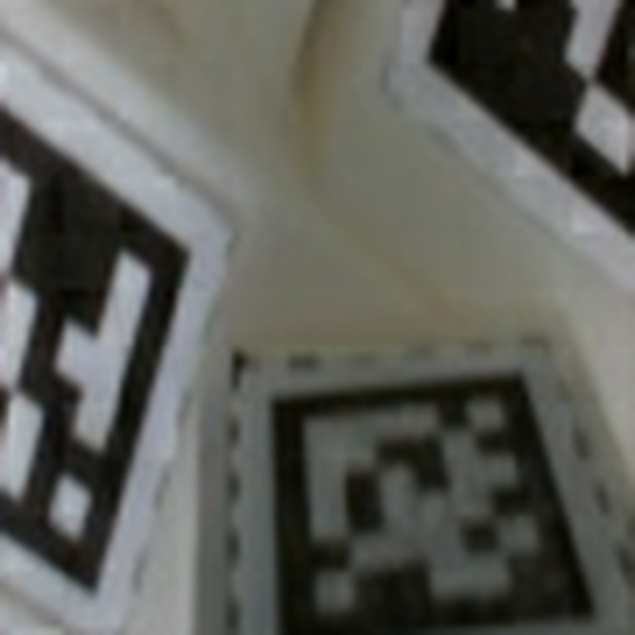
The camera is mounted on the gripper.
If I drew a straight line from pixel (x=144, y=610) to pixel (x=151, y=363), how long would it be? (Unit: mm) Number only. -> 14
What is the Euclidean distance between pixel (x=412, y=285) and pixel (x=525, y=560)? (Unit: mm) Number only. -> 24
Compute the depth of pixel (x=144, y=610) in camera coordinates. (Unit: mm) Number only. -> 101
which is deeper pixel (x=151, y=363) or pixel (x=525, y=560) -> pixel (x=151, y=363)
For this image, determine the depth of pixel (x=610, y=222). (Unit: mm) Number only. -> 95
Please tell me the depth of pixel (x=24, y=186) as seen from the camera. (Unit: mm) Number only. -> 91
